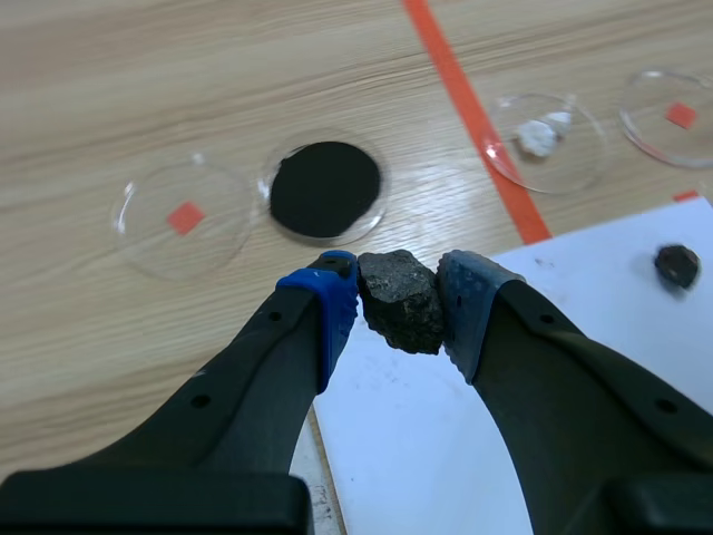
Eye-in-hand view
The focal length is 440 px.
The dark mineral at [401, 309] appears at a camera distance of 0.136 m.
Looking through the camera, the empty petri dish at [184, 219] is about 0.300 m away.
The depth of point [577, 274] is 0.284 m.
The depth of point [484, 509] is 0.228 m.
Depth comparison of point [362, 245] and point [418, 434]: the farther is point [362, 245].
In this image, the depth of point [139, 389] is roughly 0.253 m.
The distance of the dark mineral at [401, 309] from the empty petri dish at [184, 219] is about 0.217 m.
